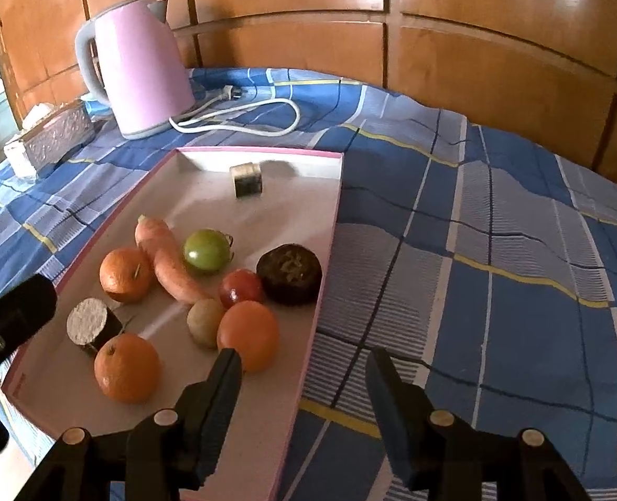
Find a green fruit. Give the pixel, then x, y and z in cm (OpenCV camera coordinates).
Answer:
(206, 249), at (-6.9, -0.1, 21.2)

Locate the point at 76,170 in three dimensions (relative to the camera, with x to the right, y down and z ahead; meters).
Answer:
(-0.379, -0.139, 0.419)

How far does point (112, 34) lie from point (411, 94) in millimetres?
486

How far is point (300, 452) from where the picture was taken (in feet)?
0.461

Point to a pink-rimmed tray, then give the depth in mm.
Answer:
(247, 439), 145 mm

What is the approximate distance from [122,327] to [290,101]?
40.2 cm

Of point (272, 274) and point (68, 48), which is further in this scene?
point (68, 48)

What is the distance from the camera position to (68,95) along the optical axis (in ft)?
2.507

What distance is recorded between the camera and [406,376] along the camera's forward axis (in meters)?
0.167

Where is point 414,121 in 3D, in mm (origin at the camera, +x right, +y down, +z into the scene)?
(136, -167, 376)

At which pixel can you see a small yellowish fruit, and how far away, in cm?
[204,321], 17.6 cm

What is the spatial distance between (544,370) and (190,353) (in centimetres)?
23.3

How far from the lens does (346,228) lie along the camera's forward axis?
0.263m

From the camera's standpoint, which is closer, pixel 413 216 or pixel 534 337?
pixel 534 337

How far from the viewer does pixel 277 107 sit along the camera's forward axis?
484 millimetres

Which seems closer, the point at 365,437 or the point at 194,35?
the point at 365,437

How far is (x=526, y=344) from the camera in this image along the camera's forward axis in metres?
0.179

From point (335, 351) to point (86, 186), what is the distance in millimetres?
387

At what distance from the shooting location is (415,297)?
0.212m

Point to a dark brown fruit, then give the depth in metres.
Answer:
[289,274], 0.199 metres

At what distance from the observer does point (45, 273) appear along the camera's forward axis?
0.778 ft

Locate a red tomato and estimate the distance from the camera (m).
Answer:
[240,287], 0.190 m
